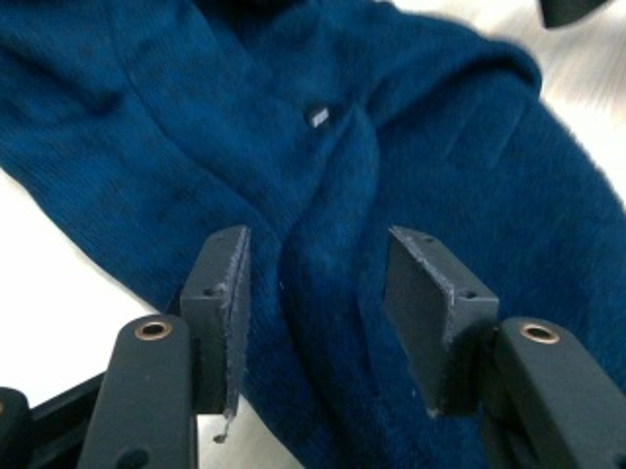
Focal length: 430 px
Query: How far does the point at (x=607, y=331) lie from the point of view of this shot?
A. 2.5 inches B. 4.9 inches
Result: B
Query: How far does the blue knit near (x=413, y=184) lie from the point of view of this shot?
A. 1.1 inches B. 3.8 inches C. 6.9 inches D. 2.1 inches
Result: C
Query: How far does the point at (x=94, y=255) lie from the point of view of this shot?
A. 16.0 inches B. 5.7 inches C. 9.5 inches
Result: B
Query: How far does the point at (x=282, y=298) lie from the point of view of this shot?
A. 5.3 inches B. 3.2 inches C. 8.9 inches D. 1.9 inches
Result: A
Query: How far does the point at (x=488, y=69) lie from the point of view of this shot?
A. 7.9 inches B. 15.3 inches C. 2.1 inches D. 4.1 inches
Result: A
